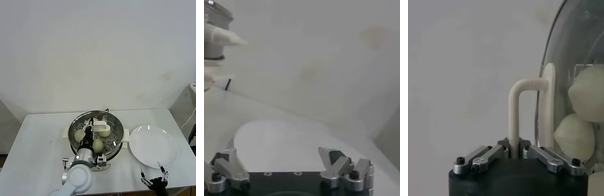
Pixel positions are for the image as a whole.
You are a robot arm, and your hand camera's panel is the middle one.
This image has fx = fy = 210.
(1) What distance is pixel <221, 142> from the camera at?
Solution: Looks like 37.5 cm.
(2) Judging from the image, how far is the white plate located at <273, 139> from pixel <234, 17>?
Solution: It comes to 44.6 cm.
(3) What distance is pixel <234, 17> from the camera at?
Solution: Around 66.2 cm.
(4) What's the depth of the white plate located at <273, 139> in this frame?
Solution: Roughly 43.7 cm.
(5) Depth to pixel <361, 115>, please.
Solution: I'd say 76.1 cm.
(6) Determine whether pixel <338, 111> is located at a distance greater than 130 cm from the camera. Yes or no?
Solution: No.
(7) What distance is pixel <204, 37> from the camera at?
Solution: Maybe 27.5 cm.
(8) distance from camera to pixel <393, 32>?
Solution: I'd say 70.9 cm.
